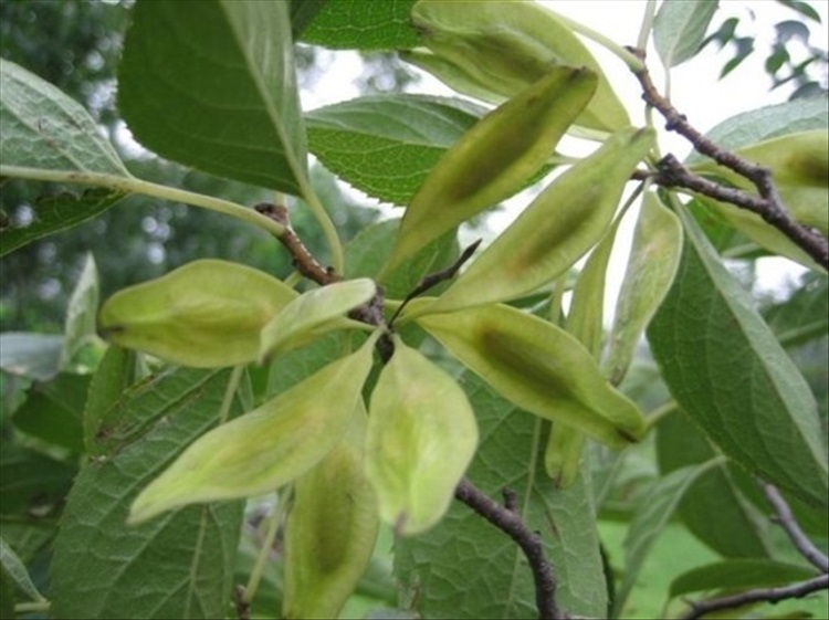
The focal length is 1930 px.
Query: Estimate how far from the lens the dark green leaf at x=156, y=546 is. Reply in plain English.
Result: That's 25.8 cm.
Query: Estimate how far from the lens the thin twig at x=521, y=539 is. Reply in plain English.
Result: That's 24.6 cm.
Query: Estimate how far from the lens the green seed pod at x=264, y=441 is. Reply in plain English.
Result: That's 21.4 cm.
Query: Estimate how far from the lens the spot at x=525, y=274 is. Reply in plain English.
Result: That's 22.1 cm.
Query: Estimate how far from the lens the spot at x=528, y=156 is. Reply in plain English.
Result: That's 22.1 cm.
Query: Estimate how far from the lens the spot at x=265, y=71 is. Reply in plain English.
Result: That's 22.2 cm.
Query: So how far is the thin twig at x=521, y=539 from the dark green leaf at x=156, y=546? Reply in plain English.
Result: It comes to 5.0 cm.
